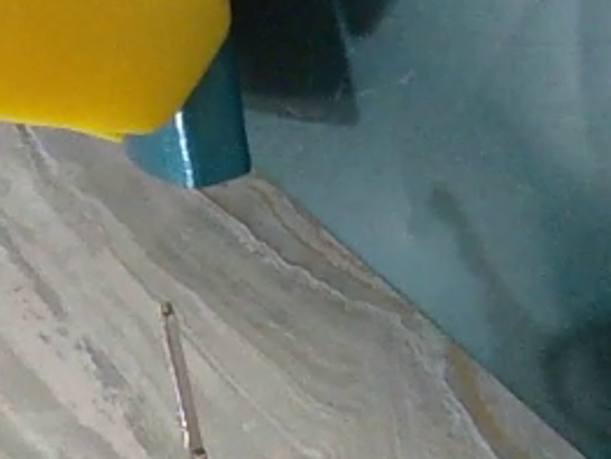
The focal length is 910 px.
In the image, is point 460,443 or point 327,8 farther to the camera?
point 460,443

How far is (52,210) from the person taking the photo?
18.9cm

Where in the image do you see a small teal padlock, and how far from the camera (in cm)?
(206, 117), 9.5 cm

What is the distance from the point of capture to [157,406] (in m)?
0.165

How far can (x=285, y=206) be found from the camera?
0.576ft

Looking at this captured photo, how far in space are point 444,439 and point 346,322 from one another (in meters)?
0.026

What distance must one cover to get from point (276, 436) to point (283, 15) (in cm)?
8.1

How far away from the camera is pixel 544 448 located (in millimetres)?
147

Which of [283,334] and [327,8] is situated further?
[283,334]

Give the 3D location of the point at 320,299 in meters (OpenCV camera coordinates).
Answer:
(0.002, 0.013, 0.166)

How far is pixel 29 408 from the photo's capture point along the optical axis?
171 millimetres

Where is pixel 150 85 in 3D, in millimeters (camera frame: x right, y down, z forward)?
(-15, -14, 85)

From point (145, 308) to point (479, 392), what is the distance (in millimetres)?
63

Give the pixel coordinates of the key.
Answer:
[190,397]

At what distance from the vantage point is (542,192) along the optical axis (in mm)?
89

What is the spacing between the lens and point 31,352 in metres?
0.176

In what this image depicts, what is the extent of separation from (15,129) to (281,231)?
71mm

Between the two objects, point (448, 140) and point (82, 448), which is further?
point (82, 448)

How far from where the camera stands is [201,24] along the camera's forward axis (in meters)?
0.086
